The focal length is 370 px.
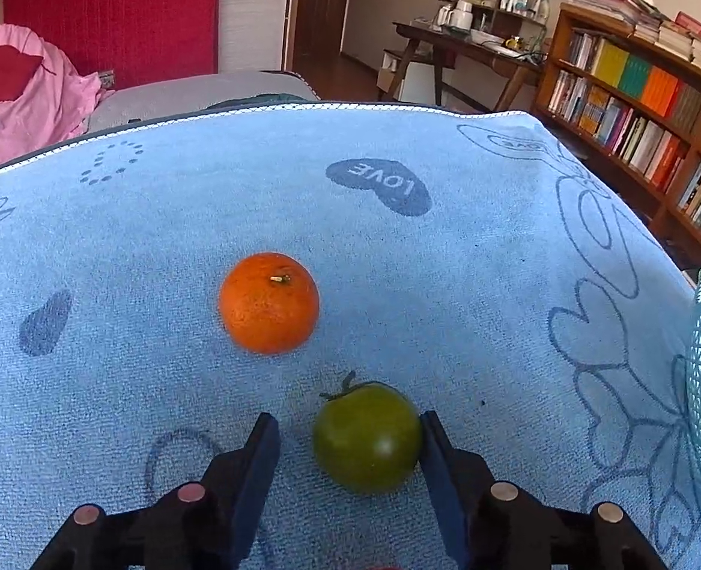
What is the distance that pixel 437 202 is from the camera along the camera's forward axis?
0.776 ft

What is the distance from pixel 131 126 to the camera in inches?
11.89

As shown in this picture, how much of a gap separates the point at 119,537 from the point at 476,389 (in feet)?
0.458

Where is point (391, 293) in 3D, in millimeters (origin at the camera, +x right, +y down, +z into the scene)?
(20, 4, 177)

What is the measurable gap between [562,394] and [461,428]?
2.33 inches

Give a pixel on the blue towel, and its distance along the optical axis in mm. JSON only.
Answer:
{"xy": [502, 303], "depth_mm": 182}

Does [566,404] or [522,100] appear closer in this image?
[566,404]

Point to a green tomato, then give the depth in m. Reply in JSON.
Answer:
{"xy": [367, 441], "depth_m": 0.098}

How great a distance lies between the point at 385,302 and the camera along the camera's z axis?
172 mm

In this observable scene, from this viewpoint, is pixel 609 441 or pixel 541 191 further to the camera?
pixel 541 191

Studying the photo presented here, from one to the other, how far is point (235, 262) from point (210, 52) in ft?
9.450

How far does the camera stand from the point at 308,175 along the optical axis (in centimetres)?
24.1

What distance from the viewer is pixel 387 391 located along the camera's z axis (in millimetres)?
112

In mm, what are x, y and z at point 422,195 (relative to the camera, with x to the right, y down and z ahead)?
(48, -61, 241)

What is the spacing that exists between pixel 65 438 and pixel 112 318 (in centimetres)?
5.9

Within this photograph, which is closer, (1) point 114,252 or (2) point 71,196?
(1) point 114,252

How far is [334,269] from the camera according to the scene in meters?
0.182

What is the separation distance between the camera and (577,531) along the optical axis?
5.6 cm

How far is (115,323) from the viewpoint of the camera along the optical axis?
0.140m
